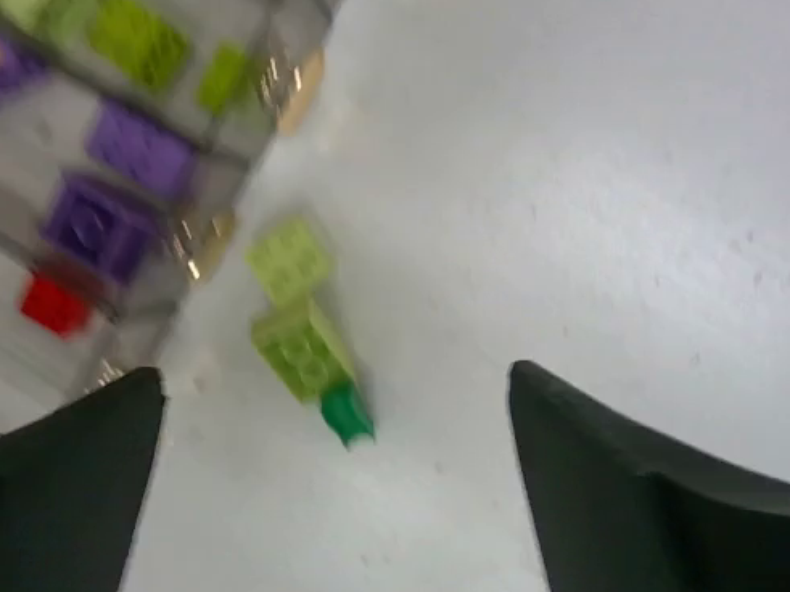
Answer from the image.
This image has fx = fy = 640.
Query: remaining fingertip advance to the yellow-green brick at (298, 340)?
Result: 0.089 m
